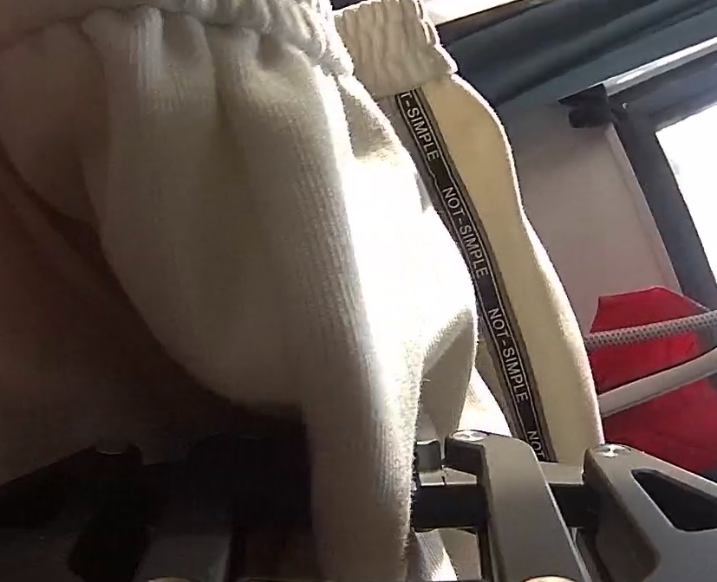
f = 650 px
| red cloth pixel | <678, 424> |
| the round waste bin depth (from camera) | Can't see any round waste bin |
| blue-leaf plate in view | No |
